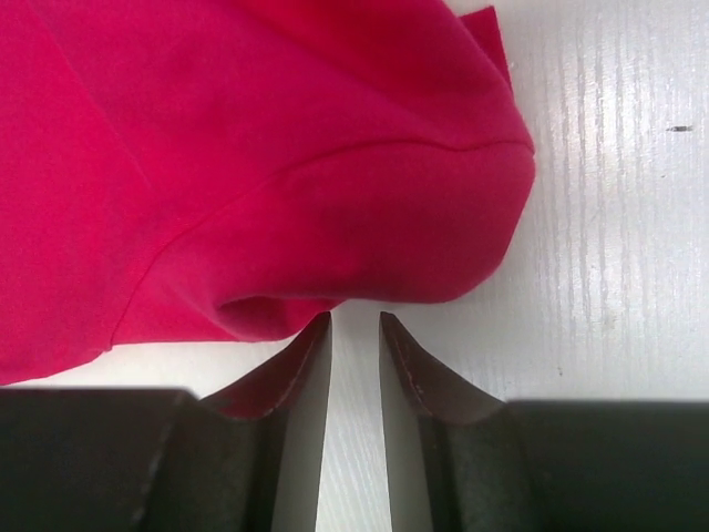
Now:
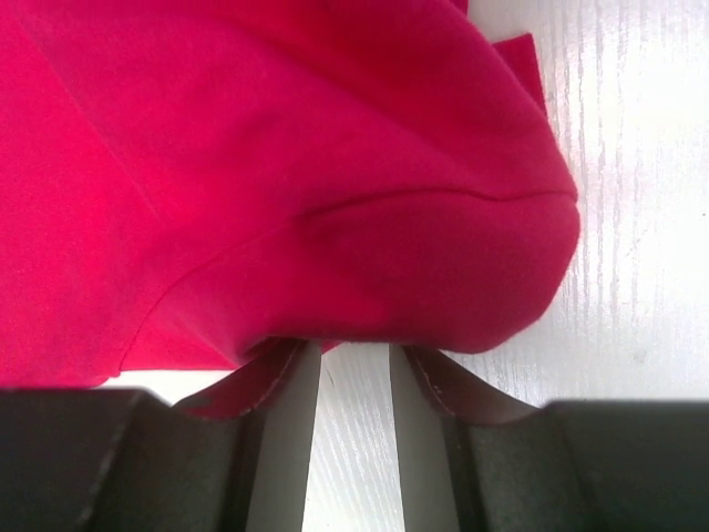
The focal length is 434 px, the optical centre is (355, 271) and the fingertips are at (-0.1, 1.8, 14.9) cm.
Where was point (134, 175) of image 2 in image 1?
[129, 146]
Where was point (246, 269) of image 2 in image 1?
[230, 229]
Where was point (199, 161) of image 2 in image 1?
[189, 128]
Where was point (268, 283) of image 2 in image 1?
[250, 243]
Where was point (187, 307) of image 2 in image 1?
[175, 272]
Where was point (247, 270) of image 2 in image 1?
[231, 230]
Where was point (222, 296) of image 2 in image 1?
[207, 257]
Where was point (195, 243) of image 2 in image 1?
[184, 210]
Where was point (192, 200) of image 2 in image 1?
[180, 165]
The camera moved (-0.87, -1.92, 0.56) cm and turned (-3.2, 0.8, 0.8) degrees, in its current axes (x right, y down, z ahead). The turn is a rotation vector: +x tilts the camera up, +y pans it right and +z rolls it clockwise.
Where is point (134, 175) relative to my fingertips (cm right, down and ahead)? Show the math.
Same point in image 1: (129, 146)
Lens distortion: small
Corrected for the turn = (129, 146) rotated by (3.2, -0.8, -0.8) degrees = (115, 122)
Parallax in y = 122 - 175 = -53 px
Pixels from centre = 122 - 271 = -149 px
Depth = (focal length · move down - pixels from centre · move ahead) / parallax = (434 · (-1.92) - (-149) · 0.56) / (-53) = (-833.28 - (-83.44)) / (-53) = -749.84 / (-53) = 14.1 cm
Right of the camera = (x - centre x) · depth / focal length = (134 - 355) · 14.1 / 434 = -7.2 cm
Down from the camera = (y - centre y) · depth / focal length = (175 - 271) · 14.1 / 434 = -3.1 cm
From the fingertips = (right, down, depth) - fingertips = (-7.2, -3.1, 14.1) - (-0.1, 1.8, 14.9) = (-7.1, -4.9, -0.8) cm
Between the fingers? no
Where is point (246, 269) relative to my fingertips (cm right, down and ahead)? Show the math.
Same point in image 1: (230, 229)
Lens distortion: small
Corrected for the turn = (230, 229) rotated by (3.2, -0.8, -0.8) degrees = (222, 206)
Parallax in y = 206 - 269 = -63 px
Pixels from centre = 206 - 271 = -65 px
Depth = (focal length · move down - pixels from centre · move ahead) / parallax = (434 · (-1.92) - (-65) · 0.56) / (-63) = (-833.28 - (-36.4)) / (-63) = -796.88 / (-63) = 12.6 cm
Right of the camera = (x - centre x) · depth / focal length = (246 - 355) · 12.6 / 434 = -3.2 cm
Down from the camera = (y - centre y) · depth / focal length = (269 - 271) · 12.6 / 434 = -0.1 cm
From the fingertips = (right, down, depth) - fingertips = (-3.2, -0.1, 12.6) - (-0.1, 1.8, 14.9) = (-3.1, -1.9, -2.3) cm
Between the fingers? no
